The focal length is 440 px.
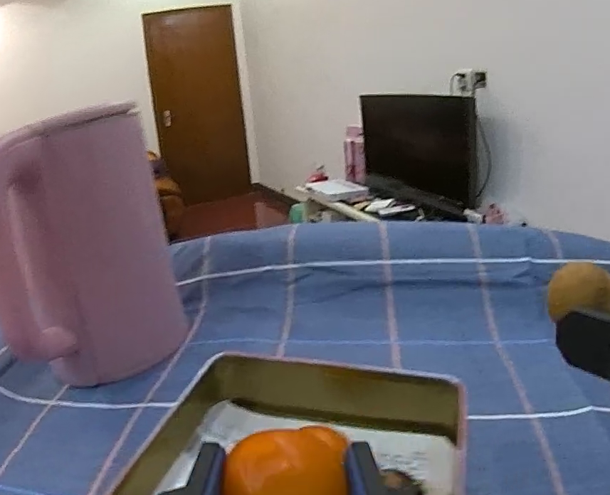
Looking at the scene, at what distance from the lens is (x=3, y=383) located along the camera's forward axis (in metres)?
0.298

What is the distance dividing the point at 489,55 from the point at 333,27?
1.311 metres

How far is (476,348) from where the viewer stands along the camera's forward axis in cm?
32.6

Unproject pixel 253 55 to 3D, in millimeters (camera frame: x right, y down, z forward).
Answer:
(-471, -1898, 3946)

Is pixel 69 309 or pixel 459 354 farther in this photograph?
pixel 459 354

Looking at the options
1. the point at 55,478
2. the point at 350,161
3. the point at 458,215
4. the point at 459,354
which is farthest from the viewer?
the point at 350,161

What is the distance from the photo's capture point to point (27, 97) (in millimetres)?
3327

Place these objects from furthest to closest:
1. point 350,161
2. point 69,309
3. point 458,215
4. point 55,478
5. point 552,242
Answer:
point 350,161 > point 458,215 > point 552,242 > point 69,309 > point 55,478

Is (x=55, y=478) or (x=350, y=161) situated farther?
(x=350, y=161)

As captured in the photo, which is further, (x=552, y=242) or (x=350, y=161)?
(x=350, y=161)

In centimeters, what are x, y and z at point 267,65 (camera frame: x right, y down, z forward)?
(-31.1, -164.7, 365.5)

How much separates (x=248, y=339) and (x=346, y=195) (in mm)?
1851

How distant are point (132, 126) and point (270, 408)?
0.769 feet

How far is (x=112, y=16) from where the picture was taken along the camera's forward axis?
3487 mm

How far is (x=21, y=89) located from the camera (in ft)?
10.762

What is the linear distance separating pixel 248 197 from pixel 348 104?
2.068 meters

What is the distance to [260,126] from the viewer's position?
13.707 ft

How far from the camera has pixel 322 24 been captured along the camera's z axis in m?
2.627

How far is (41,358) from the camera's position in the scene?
256 millimetres

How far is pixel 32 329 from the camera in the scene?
0.245m

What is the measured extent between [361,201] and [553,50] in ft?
3.794

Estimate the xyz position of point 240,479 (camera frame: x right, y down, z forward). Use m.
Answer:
(-0.016, 0.056, 0.094)

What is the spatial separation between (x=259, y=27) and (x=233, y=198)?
1766 millimetres
